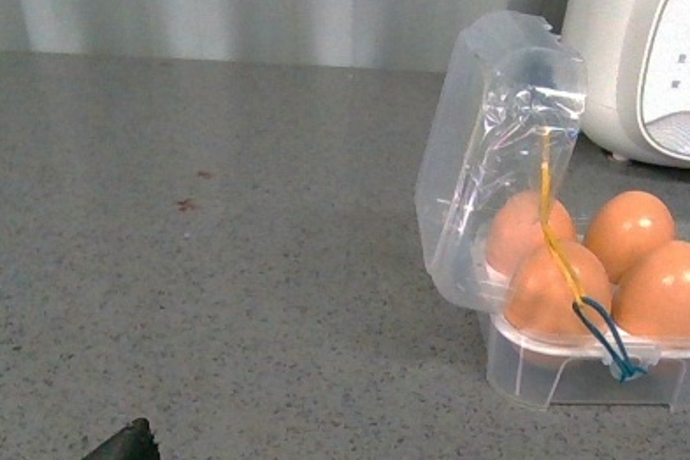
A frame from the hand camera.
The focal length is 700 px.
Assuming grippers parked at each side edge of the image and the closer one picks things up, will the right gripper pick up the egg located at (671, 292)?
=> yes
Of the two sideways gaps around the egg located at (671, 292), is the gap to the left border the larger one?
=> yes
